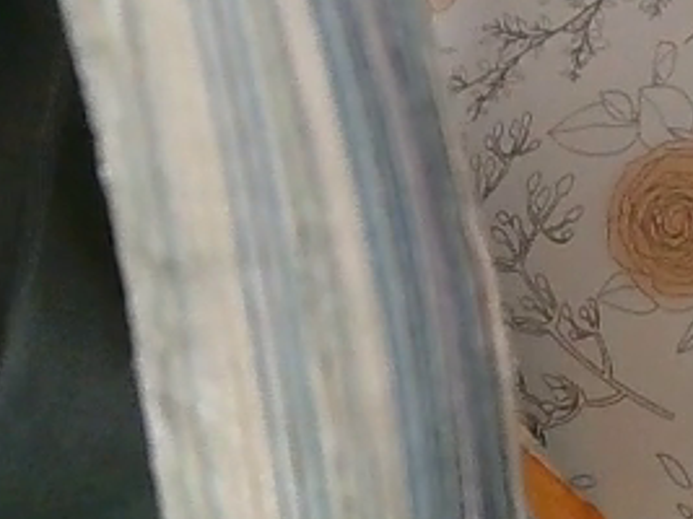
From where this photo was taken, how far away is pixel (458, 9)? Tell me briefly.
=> Estimated at 29.5 cm.
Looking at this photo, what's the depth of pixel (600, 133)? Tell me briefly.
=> Maybe 25.8 cm.
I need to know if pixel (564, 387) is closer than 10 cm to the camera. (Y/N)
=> N
